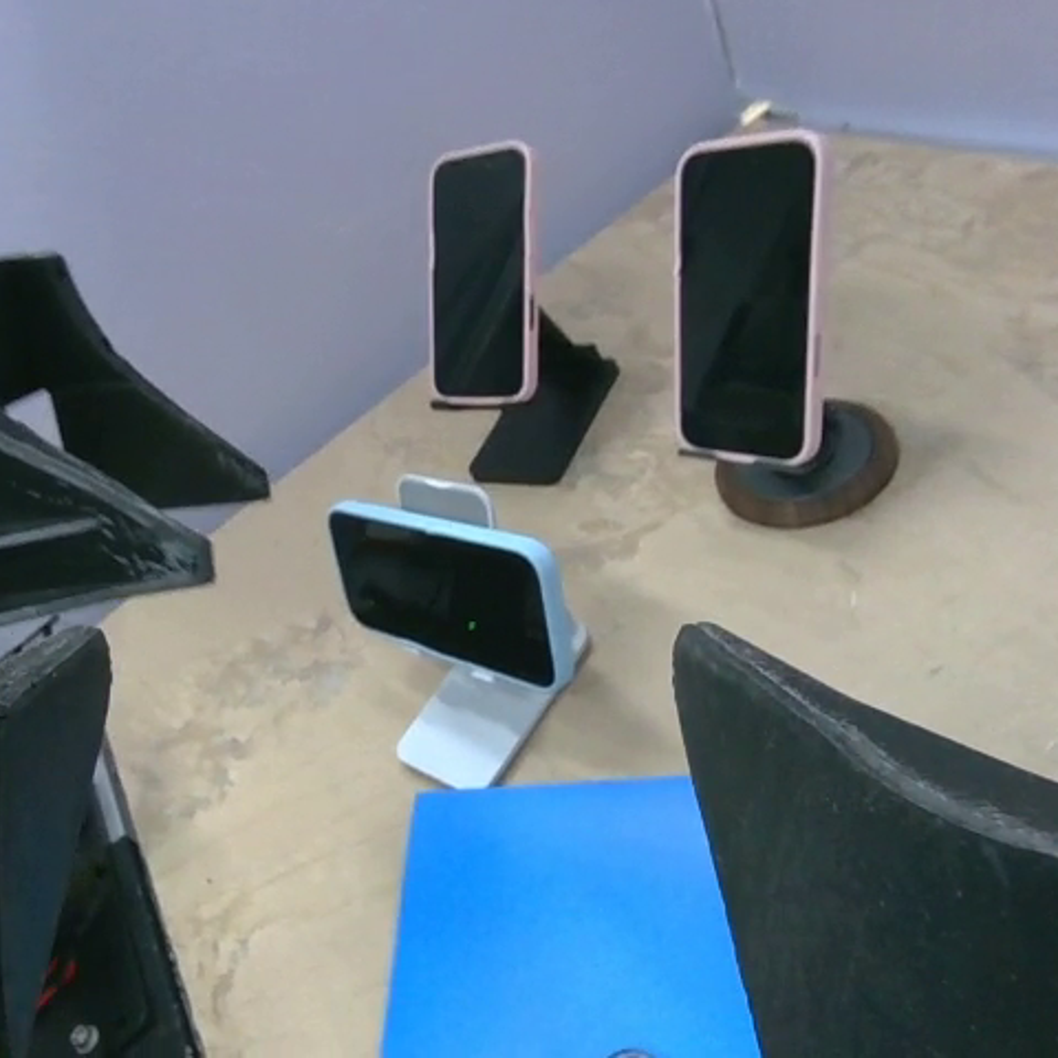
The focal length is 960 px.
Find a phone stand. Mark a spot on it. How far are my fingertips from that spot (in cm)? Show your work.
Where the fingertips would meet: pixel (391, 643), depth: about 15.0 cm
Phone stand: pixel (783, 497), depth: about 49.8 cm
Forward = object depth - fingertip depth = 49.8 - 15.0 = 34.8 cm
Right of the fingertips: about 20.1 cm
Down from the fingertips: about -4.0 cm
Straight-line distance = sqrt(forward^2 + right^2 + down^2) = sqrt(34.8^2 + 20.1^2 + (-4.0)^2) = 40.4 cm
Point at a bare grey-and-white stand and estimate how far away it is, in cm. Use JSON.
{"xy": [463, 739], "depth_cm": 49.7}
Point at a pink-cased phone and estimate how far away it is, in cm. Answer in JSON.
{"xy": [743, 142], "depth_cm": 43.1}
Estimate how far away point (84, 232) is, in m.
0.660
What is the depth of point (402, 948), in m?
0.428
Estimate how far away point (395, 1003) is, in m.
0.414
